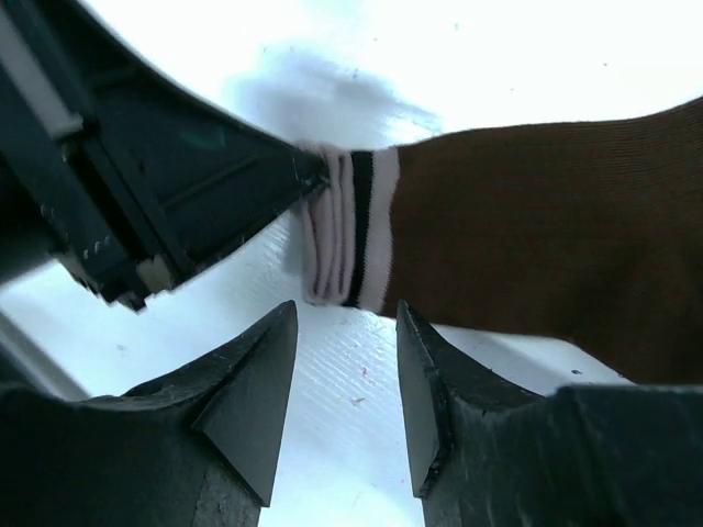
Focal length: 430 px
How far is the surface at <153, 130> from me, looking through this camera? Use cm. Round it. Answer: 14 centimetres
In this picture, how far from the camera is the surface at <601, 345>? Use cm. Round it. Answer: 15 centimetres
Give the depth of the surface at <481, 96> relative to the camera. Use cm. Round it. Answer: 17 centimetres
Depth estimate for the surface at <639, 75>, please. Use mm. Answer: 148 millimetres
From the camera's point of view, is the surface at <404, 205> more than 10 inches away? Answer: nope
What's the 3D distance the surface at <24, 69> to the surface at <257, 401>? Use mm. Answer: 94 millimetres
